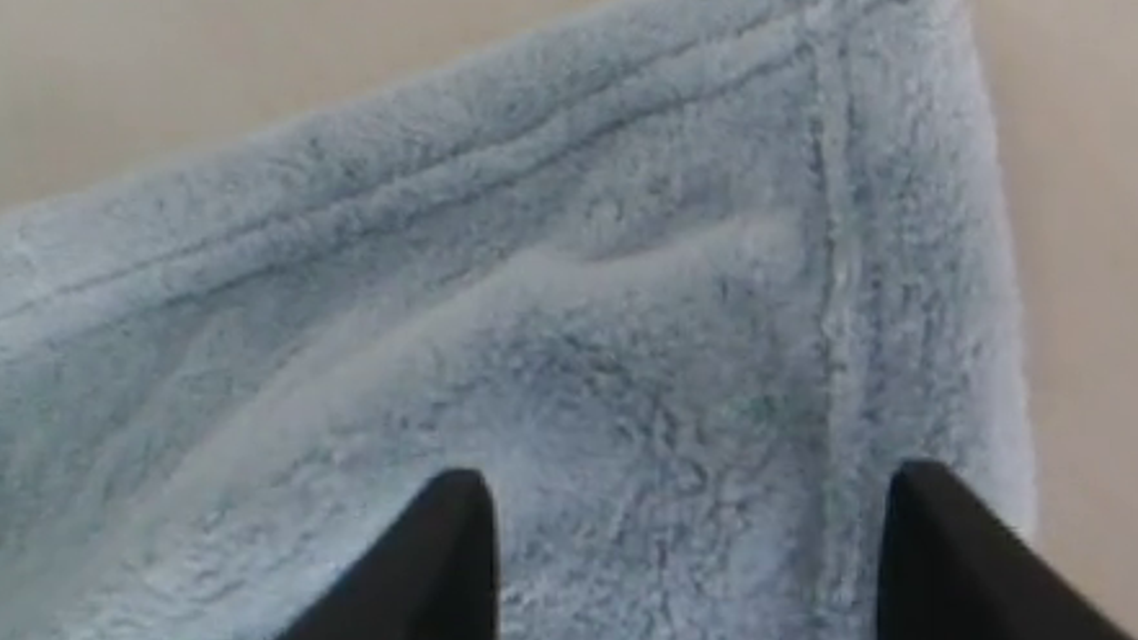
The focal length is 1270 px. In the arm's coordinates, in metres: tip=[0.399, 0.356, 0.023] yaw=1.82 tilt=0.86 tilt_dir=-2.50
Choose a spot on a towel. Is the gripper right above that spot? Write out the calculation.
Towel: pixel (659, 264)
Spot straight below the gripper: (807, 605)
Offset right in the image ≈ -0.019 m
Offset up in the image ≈ 0.044 m
Image right, in the arm's axes = (cos(yaw), sin(yaw)) = (cos(1.82), sin(1.82)) = (-0.247, 0.969)
Image up, in the arm's axes = (-sin(yaw), cos(yaw)) = (-0.969, -0.247)
Move = offset right × image right + offset up × image up = -0.019 × (-0.247, 0.969) + 0.044 × (-0.969, -0.247) = (-0.038, -0.029) m
Goal = tip + move = (0.399, 0.356) + (-0.038, -0.029) = (0.361, 0.327) m
Distance to move = √((-0.038)² + (-0.029)²) = 0.048 m
Lined up (within 0.02 m)? 0.048 ≥ 0.02, so no
